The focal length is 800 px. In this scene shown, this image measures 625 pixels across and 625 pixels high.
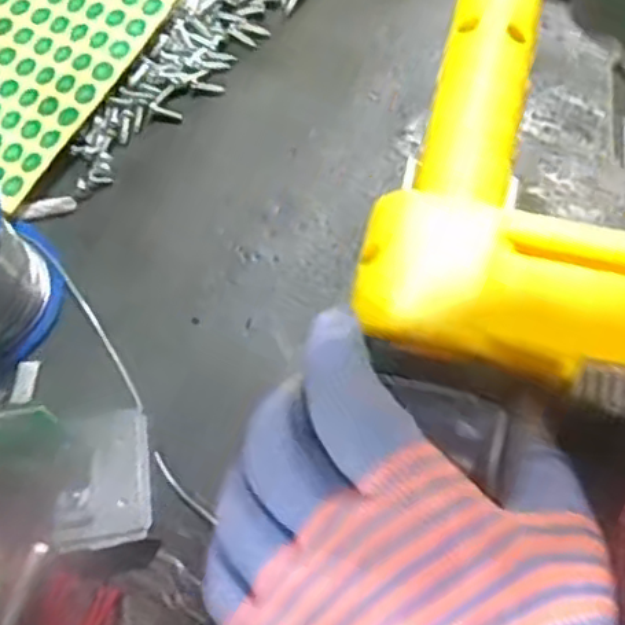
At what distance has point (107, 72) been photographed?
1.131 ft

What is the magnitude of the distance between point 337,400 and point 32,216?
6.79 inches

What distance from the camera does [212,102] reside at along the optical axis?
1.131 ft

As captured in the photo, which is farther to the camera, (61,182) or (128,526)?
(61,182)

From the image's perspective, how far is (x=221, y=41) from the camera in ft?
1.163

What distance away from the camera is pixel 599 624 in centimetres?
20.0

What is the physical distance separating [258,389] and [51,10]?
20.0cm

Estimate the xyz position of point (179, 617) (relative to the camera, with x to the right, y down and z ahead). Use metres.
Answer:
(-0.044, 0.103, 0.275)

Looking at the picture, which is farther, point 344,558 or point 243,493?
point 243,493

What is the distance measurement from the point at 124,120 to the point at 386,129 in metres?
0.109

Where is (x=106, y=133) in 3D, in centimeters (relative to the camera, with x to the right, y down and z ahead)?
(-8.4, -7.4, 34.3)

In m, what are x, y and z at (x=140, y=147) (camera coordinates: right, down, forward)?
(-0.070, -0.068, 0.341)

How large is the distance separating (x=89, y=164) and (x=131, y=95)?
0.034 metres

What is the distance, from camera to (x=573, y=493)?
8.97 inches

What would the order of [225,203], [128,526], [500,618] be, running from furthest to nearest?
[225,203]
[128,526]
[500,618]

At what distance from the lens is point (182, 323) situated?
306mm

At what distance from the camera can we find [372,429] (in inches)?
8.61

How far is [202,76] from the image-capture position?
349 millimetres

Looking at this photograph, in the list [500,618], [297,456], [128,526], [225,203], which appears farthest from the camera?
[225,203]

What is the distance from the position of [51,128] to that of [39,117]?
0.010 m

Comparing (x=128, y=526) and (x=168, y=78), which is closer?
(x=128, y=526)

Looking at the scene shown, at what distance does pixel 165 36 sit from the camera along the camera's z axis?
35.5 cm

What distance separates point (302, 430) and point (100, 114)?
18.6cm
